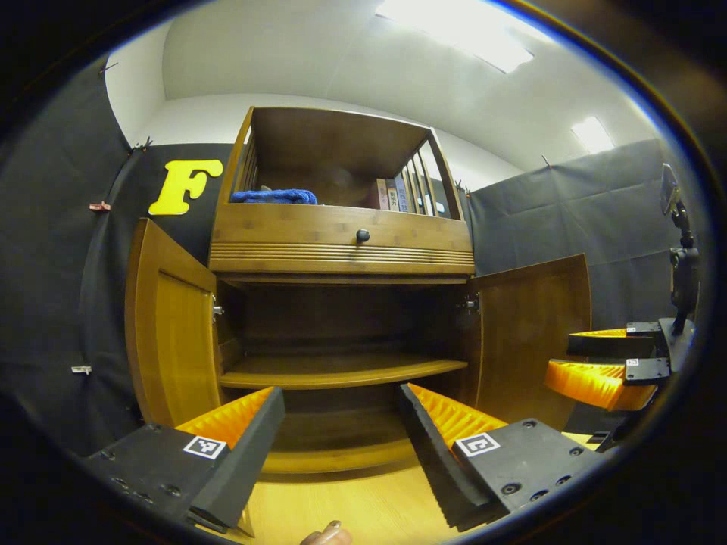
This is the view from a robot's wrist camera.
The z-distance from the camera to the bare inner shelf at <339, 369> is 510 mm.
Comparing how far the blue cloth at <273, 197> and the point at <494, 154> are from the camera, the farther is the point at <494, 154>.
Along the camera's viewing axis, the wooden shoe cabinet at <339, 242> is 451 mm out.
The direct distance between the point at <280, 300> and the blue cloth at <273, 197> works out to 378 mm.
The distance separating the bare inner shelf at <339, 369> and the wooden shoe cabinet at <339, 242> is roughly 322 mm.
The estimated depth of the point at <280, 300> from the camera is 715 mm.
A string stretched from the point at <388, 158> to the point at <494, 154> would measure 2641 mm.
